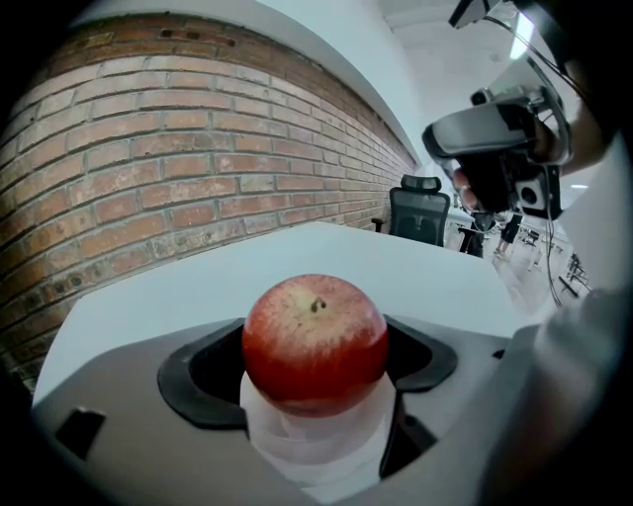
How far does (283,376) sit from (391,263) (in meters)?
0.27

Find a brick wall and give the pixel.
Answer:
(148,169)

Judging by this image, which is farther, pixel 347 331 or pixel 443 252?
pixel 443 252

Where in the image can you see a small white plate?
(316, 450)

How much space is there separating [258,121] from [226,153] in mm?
141

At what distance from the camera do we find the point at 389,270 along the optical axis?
0.25m

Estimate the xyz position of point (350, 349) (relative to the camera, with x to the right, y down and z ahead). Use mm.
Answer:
(18, 51, 68)

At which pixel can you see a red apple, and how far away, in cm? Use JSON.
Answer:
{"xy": [314, 342], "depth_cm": 6.7}

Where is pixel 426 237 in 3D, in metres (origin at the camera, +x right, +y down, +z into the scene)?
(0.868, -0.099, 1.019)

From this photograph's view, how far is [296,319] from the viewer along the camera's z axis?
0.241ft

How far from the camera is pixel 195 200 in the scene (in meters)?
0.28

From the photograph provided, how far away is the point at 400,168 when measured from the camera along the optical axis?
144.8cm

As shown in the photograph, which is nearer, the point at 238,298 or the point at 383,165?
the point at 238,298

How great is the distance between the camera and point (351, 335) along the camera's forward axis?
70 mm

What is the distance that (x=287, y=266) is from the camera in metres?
0.27

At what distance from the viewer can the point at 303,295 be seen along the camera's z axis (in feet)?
0.29

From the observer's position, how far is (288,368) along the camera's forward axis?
6.3 centimetres

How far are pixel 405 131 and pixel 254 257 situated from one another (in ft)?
4.96

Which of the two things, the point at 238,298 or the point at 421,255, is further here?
the point at 421,255

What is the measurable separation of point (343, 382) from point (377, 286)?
16.7 cm
